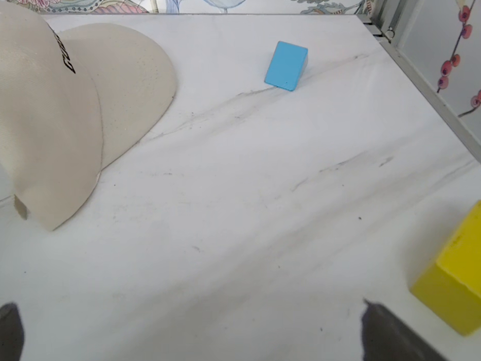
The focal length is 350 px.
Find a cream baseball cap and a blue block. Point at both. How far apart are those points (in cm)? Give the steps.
Cream baseball cap: pixel (63, 98), depth: about 21.5 cm
Blue block: pixel (289, 59), depth: about 32.1 cm
Gap across the image: about 17.6 cm
Depth gap = 32.1 - 21.5 = 10.6 cm
Distance = sqrt(gap across the image^2 + depth gap^2) = sqrt(17.6^2 + 10.6^2) = 20.5 cm
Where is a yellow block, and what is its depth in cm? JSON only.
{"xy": [464, 287], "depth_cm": 16.6}
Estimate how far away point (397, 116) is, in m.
0.298
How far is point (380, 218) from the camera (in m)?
0.224
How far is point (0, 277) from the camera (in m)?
0.190
